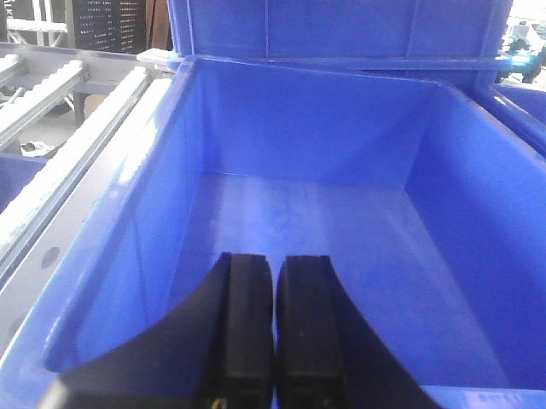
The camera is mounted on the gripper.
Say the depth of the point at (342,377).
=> Around 6.9 centimeters.
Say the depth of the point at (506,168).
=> Around 39.9 centimeters.
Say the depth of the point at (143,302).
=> Around 30.8 centimeters.
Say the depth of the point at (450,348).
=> Around 39.6 centimeters.
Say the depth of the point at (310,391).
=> Around 7.1 centimeters.
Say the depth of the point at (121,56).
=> Around 98.1 centimeters.
